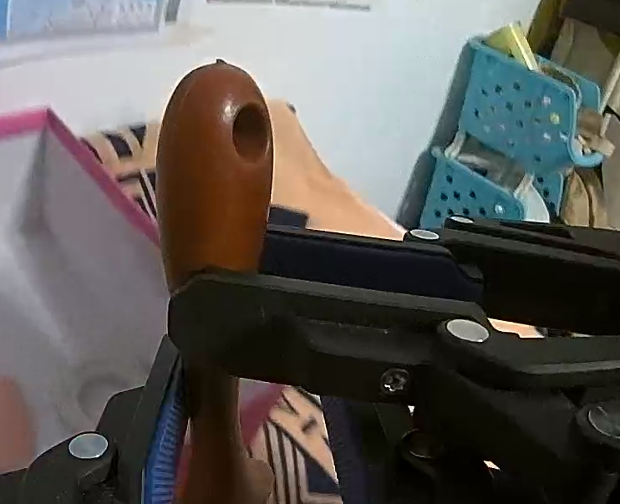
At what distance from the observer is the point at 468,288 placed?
0.375 feet

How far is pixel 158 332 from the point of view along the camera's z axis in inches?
11.05

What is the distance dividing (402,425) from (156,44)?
388mm

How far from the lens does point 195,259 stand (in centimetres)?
9.2

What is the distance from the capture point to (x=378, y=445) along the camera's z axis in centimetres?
8.3

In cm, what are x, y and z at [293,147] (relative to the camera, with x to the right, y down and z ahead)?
(-1.6, -10.7, 52.3)

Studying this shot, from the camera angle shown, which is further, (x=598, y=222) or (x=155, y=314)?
(x=598, y=222)

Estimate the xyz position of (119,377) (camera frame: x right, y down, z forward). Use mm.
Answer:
(-115, 79, 295)

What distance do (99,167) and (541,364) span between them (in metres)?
0.26

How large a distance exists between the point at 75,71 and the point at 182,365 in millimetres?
328

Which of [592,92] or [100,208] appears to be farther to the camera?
[592,92]

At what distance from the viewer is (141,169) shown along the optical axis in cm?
40.8

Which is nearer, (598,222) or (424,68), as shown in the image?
(424,68)

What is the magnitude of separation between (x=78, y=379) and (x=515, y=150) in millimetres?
791

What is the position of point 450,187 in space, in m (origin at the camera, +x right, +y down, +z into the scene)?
(0.263, -0.116, 0.929)

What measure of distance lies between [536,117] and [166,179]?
0.84 metres

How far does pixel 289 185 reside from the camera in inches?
19.96

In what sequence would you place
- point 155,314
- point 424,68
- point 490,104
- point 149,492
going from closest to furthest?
point 149,492 → point 155,314 → point 424,68 → point 490,104

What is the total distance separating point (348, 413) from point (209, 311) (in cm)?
3.1

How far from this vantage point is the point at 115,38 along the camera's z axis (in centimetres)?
35.4

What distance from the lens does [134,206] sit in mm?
259

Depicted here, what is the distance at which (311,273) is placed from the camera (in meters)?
0.11

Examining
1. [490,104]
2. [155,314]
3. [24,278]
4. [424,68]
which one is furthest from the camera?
[490,104]
